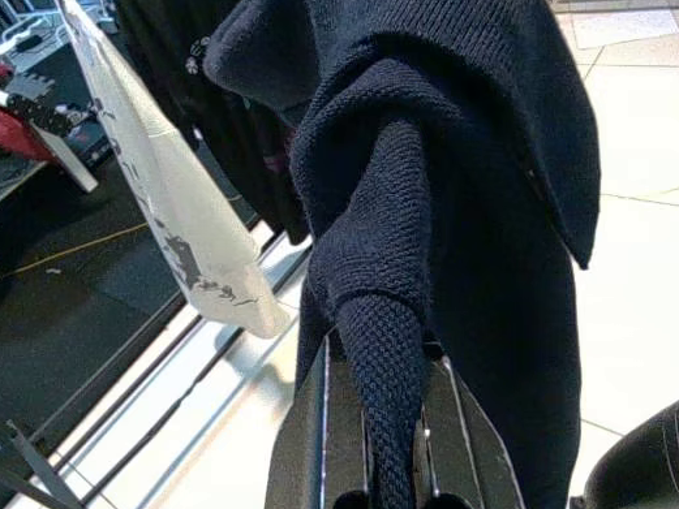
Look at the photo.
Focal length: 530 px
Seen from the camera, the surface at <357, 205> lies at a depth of 93mm.
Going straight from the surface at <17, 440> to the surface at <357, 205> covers 1119mm.
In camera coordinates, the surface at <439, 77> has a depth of 94mm.
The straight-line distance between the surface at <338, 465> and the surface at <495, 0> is 84mm.
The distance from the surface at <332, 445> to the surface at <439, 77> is 64mm.
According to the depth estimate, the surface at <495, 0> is 97mm from the camera.
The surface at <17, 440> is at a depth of 970mm.
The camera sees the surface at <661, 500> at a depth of 336mm.
